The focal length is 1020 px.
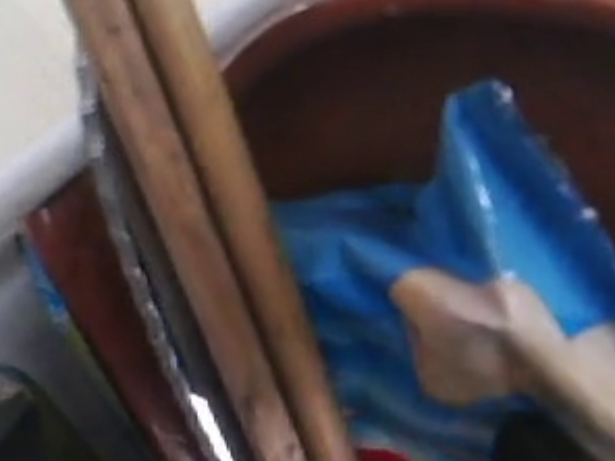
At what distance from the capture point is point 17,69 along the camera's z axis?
0.197 meters

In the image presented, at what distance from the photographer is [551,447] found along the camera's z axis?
11.1 cm

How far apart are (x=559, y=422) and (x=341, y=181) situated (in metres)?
0.054

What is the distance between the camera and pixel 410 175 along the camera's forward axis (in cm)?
14.2

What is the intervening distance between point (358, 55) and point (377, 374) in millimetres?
42

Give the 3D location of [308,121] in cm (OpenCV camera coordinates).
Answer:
(0.0, -1.6, 14.9)

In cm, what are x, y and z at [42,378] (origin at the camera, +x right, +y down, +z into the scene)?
(-5.0, 2.8, 19.1)

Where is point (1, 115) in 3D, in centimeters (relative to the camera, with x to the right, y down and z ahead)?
(-5.9, -2.2, 19.4)

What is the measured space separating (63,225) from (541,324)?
2.69 inches

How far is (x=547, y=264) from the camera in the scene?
0.106 m

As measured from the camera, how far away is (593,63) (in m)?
0.115

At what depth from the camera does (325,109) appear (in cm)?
14.5

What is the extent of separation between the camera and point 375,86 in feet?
0.450

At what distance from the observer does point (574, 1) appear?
0.364ft

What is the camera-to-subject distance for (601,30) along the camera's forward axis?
0.364ft
